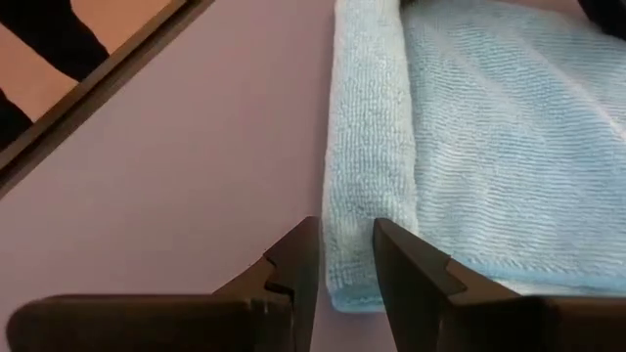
Please tell me the depth of the point at (217,201) as seen from the camera.
Answer:
Roughly 13.1 centimetres from the viewpoint.
Need the closer of the point at (483,169) and the point at (15,269) to the camera.
Answer:
Pretty sure it's the point at (15,269).
Tell me the distance from the viewpoint to the point at (138,147).
Answer:
Roughly 13.5 centimetres from the viewpoint.
How far are the point at (583,220) and the point at (483,169) from each other?
Answer:
That's roughly 4.5 centimetres.
What's the camera depth reading for the point at (537,100)?
Answer:
The point at (537,100) sits about 15.0 centimetres away.
Distance of the point at (138,147) relative to the point at (15,269)?
Answer:
Best guess: 5.9 centimetres.
how far apart the point at (217,201) and the point at (188,282)
Answer:
It comes to 3.3 centimetres.
What is the depth value of the point at (188,282)?
Answer:
Close to 11.6 centimetres.
